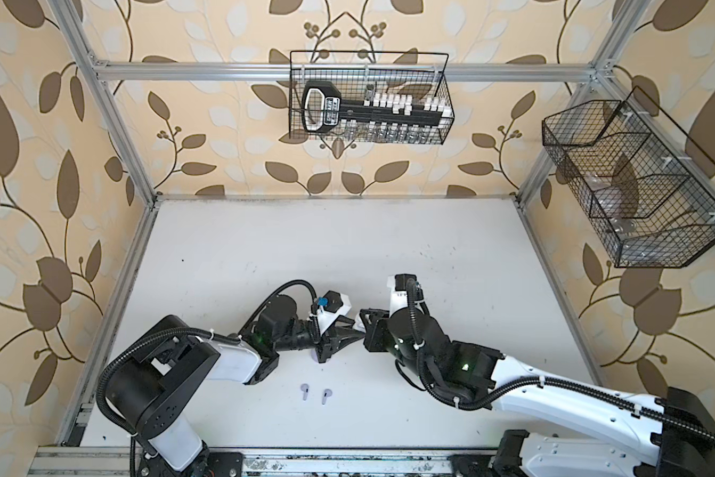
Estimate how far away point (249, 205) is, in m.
1.220
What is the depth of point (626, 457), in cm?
49.6
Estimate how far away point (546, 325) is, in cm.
95.0
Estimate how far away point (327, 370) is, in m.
0.889
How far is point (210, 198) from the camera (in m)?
1.228
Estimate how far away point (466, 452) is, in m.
0.774
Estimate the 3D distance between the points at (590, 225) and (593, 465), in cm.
42.8
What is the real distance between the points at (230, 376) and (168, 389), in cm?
15.5
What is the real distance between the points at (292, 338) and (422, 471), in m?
0.365
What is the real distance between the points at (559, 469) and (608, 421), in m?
0.182
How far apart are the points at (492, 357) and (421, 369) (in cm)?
10.0
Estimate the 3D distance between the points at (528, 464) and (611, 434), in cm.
20.9
